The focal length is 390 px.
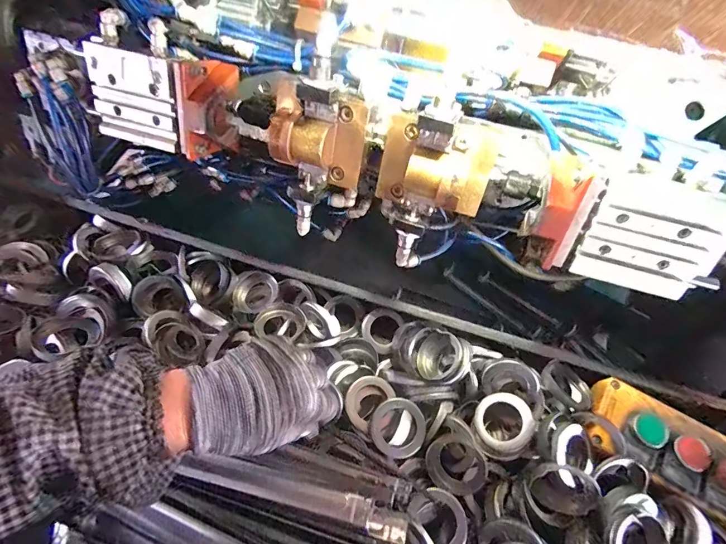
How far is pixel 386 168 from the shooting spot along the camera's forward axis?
14.44 inches

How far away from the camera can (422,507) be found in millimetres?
338

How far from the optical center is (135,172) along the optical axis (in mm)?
524

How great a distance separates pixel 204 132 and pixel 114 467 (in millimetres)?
286

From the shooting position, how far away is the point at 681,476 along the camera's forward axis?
1.142 feet

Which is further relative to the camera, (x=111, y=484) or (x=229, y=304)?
(x=229, y=304)

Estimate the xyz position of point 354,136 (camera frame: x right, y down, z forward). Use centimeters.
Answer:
(-0.8, -12.8, 36.7)

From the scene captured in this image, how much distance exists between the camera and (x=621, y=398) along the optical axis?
0.38 metres

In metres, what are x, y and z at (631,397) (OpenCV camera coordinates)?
(0.260, 0.121, 0.375)

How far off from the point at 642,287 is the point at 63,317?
54.9 centimetres

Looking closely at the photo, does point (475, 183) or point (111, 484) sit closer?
point (111, 484)

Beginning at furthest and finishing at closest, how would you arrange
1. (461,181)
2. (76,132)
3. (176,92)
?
(76,132), (176,92), (461,181)

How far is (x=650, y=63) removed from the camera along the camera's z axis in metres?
0.39

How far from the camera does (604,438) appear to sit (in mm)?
361

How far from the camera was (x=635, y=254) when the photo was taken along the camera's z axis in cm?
31.1

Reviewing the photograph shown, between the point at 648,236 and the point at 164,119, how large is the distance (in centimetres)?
43.4

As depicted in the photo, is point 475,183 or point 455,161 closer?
point 455,161

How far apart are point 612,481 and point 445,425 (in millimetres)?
153

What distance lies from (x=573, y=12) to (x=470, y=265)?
66.8 cm

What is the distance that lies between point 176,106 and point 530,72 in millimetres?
352

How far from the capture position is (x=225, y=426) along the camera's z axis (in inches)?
10.63

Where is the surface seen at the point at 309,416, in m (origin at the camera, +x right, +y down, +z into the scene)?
(-0.041, 0.113, 0.303)

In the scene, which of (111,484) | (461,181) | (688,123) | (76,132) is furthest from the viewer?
(76,132)
